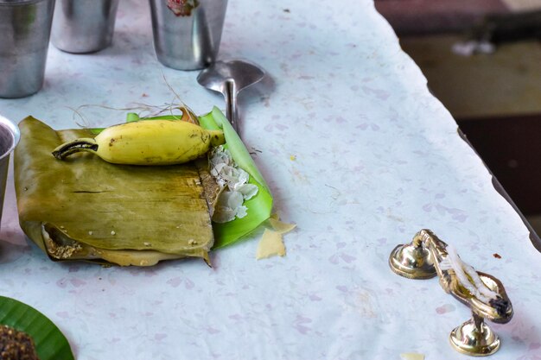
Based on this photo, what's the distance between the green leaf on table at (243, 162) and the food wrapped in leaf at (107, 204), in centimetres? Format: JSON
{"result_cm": 10.8}
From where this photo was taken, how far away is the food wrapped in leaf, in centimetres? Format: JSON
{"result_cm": 81.6}
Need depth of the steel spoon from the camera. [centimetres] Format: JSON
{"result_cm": 98.9}
